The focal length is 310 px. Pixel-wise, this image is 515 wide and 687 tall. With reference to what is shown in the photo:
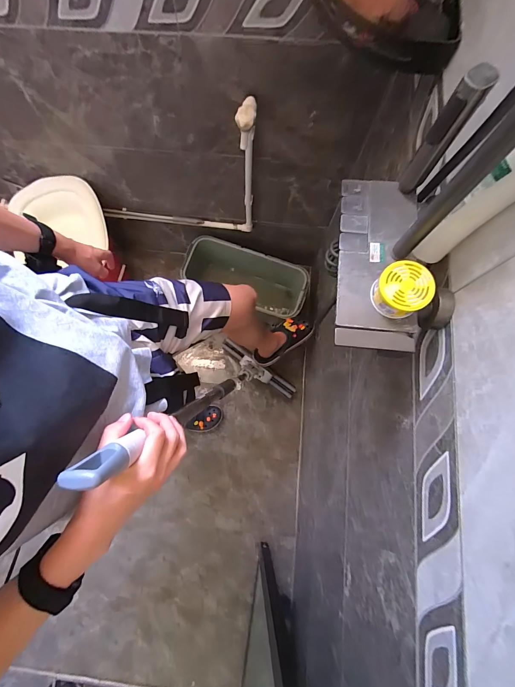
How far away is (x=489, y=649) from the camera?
31.8 cm

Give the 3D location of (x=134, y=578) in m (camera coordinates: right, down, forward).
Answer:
(-0.535, 1.012, 1.224)

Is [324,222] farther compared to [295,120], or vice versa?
[324,222]

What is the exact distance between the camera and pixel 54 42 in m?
0.750

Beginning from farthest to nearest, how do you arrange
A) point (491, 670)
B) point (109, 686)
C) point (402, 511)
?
1. point (109, 686)
2. point (402, 511)
3. point (491, 670)

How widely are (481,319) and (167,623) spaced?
153.4 cm

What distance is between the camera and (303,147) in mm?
971

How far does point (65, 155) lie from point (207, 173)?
1.667 feet

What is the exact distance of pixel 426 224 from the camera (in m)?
0.406

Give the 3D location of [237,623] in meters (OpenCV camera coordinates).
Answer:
(-0.087, 1.144, 1.187)

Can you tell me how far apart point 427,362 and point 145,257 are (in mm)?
1489

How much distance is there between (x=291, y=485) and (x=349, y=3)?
138.1 cm

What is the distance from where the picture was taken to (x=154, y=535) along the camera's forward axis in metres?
1.237

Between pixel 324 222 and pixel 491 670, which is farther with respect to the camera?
pixel 324 222

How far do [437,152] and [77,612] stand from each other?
1.859 metres

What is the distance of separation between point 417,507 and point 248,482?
0.989 m

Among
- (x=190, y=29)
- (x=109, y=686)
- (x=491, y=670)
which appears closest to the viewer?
(x=491, y=670)

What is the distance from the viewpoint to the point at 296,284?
4.779 feet

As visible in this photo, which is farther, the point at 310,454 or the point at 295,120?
the point at 310,454

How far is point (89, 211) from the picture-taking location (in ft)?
4.037

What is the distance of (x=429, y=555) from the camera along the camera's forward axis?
1.412 ft

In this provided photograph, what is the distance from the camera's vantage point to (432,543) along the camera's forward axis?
430mm

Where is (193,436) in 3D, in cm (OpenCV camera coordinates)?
(-30.5, 44.1, 139.1)
